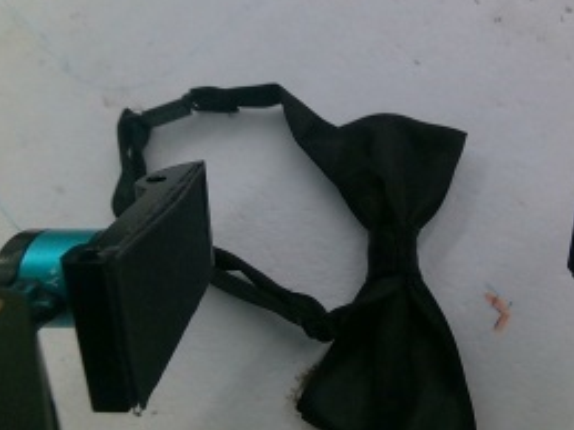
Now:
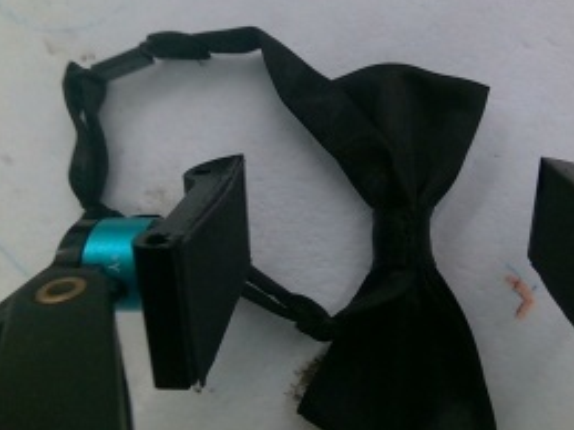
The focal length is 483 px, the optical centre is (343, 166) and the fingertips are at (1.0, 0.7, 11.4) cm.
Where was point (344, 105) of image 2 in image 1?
[346, 145]
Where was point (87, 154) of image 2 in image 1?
[129, 185]
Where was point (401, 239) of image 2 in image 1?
[390, 249]
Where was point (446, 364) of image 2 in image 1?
[431, 365]
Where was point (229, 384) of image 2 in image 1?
[234, 388]
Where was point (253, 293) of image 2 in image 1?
[263, 300]
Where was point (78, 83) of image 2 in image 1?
[130, 125]
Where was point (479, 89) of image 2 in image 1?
[458, 135]
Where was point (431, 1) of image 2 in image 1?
[421, 70]
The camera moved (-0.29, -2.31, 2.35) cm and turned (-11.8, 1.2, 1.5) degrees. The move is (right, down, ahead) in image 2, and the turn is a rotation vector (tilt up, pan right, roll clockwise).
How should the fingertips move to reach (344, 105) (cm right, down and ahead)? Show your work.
Match in image 1: (346, 145)
Lens distortion: small
Without the rotation = (346, 145) rotated by (11.8, -1.2, -1.5) degrees = (334, 43)
Shift in y = 43 - 105 = -62 px
Pixels from centre = 43 - 166 = -123 px
Depth = (focal length * move down - pixels from centre * move ahead) / shift = (483 * (-2.31) - (-123) * 2.35) / (-62) = (-1115.73 - (-289.05)) / (-62) = -826.68 / (-62) = 13.3 cm
Right of the camera = (x - centre x) * depth / focal length = (344 - 343) * 13.3 / 483 = 0.0 cm
Down from the camera = (y - centre y) * depth / focal length = (105 - 166) * 13.3 / 483 = -1.7 cm
Offset = (right, down, depth) - fingertips = (0.0, -1.7, 13.3) - (1.0, 0.7, 11.4) = (-1.0, -2.4, 1.9) cm
Between the fingers? no
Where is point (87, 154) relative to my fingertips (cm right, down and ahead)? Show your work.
Match in image 1: (129, 185)
Lens distortion: small
Without the rotation = (129, 185) rotated by (11.8, -1.2, -1.5) degrees = (113, 90)
Shift in y = 90 - 154 = -64 px
Pixels from centre = 90 - 166 = -76 px
Depth = (focal length * move down - pixels from centre * move ahead) / shift = (483 * (-2.31) - (-76) * 2.35) / (-64) = (-1115.73 - (-178.6)) / (-64) = -937.13 / (-64) = 14.6 cm
Right of the camera = (x - centre x) * depth / focal length = (87 - 343) * 14.6 / 483 = -7.7 cm
Down from the camera = (y - centre y) * depth / focal length = (154 - 166) * 14.6 / 483 = -0.4 cm
Offset = (right, down, depth) - fingertips = (-7.7, -0.4, 14.6) - (1.0, 0.7, 11.4) = (-8.7, -1.1, 3.2) cm
Between the fingers? no
